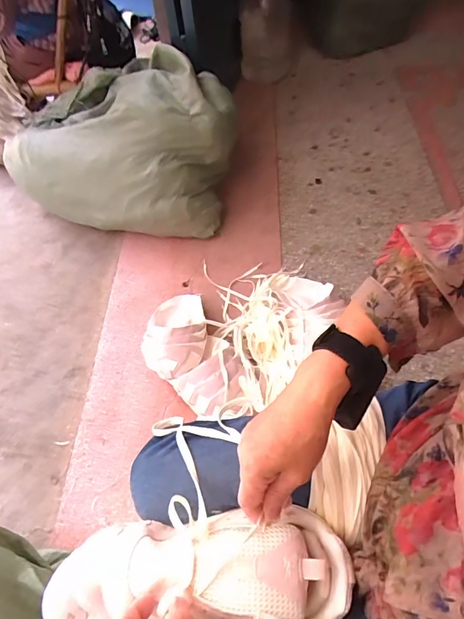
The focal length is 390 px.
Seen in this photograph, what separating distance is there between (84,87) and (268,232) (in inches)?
27.70

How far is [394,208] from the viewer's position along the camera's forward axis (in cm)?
128.7

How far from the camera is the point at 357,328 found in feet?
1.03

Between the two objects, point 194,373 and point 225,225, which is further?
point 225,225

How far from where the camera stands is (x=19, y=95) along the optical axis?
4.530 feet

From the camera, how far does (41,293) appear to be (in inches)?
47.84

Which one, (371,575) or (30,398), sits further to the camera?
(30,398)

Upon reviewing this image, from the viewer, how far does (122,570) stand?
1.207 feet

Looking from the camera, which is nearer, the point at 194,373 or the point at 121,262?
the point at 194,373

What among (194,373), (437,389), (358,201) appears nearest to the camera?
(437,389)

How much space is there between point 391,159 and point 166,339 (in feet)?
3.72

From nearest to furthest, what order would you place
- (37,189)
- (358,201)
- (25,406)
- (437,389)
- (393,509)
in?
(393,509) → (437,389) → (25,406) → (37,189) → (358,201)

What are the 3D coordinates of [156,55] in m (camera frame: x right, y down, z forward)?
(-0.230, -0.771, 1.173)

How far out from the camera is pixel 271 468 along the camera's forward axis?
0.989ft

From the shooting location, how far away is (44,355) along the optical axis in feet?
3.58

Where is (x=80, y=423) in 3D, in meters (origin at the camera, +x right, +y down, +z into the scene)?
(-0.371, 0.279, 0.959)

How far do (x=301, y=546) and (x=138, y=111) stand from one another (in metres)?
1.03

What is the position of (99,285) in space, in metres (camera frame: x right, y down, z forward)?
(-0.410, -0.073, 1.202)

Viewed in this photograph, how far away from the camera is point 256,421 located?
0.34m

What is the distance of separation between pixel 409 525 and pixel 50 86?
65.02 inches

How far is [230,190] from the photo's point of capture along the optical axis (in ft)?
4.09

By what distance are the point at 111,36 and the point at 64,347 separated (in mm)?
1018

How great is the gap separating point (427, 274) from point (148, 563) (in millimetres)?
353
